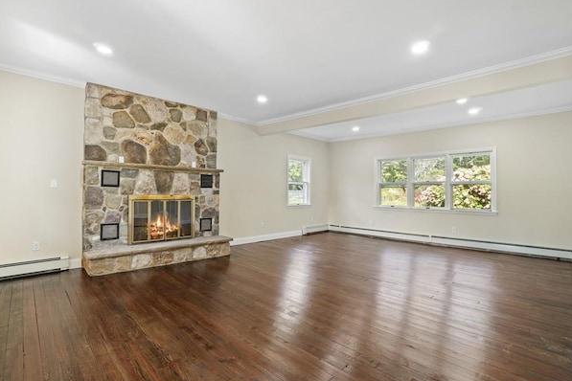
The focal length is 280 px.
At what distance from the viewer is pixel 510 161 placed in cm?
578

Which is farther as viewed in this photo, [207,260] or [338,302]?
[207,260]

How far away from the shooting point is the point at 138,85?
4383 millimetres

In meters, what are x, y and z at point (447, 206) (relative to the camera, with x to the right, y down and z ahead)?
(3.76, 0.37, 6.54)

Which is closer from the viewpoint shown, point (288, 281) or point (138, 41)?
point (138, 41)

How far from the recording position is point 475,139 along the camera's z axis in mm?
6172

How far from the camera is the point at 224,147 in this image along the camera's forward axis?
6040mm

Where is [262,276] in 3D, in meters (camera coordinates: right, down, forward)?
(-0.34, 1.23, 3.97)

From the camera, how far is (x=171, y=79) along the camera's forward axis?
412 centimetres

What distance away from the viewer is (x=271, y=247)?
6.01 m

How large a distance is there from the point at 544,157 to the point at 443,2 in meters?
4.82

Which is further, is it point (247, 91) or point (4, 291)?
point (247, 91)

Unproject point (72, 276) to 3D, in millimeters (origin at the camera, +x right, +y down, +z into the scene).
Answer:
(-2954, 1189, 3829)

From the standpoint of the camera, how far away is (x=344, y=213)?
27.6ft

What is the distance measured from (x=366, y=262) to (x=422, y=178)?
3.32 m

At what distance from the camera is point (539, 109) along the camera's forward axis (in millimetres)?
5368

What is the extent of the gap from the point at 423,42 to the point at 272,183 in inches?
183

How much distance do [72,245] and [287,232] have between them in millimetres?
4602

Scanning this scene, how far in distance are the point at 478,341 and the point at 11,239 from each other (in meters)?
5.49

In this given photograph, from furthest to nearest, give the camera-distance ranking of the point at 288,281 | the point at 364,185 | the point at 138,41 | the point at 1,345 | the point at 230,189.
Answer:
the point at 364,185 → the point at 230,189 → the point at 288,281 → the point at 138,41 → the point at 1,345

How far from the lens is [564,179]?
206 inches

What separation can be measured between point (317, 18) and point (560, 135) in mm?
5533

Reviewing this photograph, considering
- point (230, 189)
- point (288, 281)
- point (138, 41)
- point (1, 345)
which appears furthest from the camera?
point (230, 189)
